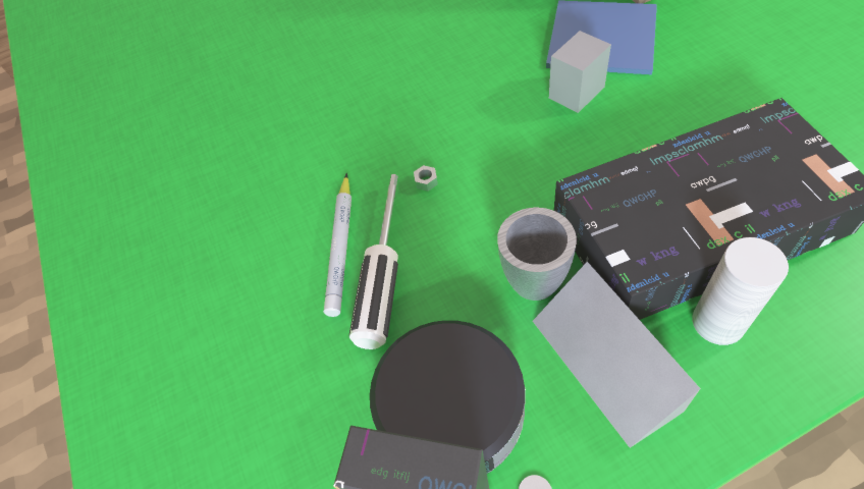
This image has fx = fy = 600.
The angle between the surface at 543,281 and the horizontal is 86 degrees.
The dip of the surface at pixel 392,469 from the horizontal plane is 0 degrees.
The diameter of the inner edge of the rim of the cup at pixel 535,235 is 0.036 meters.
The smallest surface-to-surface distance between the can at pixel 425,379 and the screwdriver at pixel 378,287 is 0.014 meters.
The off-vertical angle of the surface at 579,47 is 90 degrees.
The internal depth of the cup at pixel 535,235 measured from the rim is 0.047 meters.
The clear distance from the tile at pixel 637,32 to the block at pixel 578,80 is 0.004 meters.
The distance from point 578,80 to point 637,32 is 0.105 meters.
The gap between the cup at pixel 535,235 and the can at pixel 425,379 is 0.036 meters.
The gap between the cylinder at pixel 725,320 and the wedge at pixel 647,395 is 0.040 meters.
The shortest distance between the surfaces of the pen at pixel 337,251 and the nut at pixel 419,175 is 0.048 meters.
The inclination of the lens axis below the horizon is 56 degrees.
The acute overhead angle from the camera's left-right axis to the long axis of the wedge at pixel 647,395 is 60 degrees.
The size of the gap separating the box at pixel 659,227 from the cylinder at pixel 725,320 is 0.004 meters.
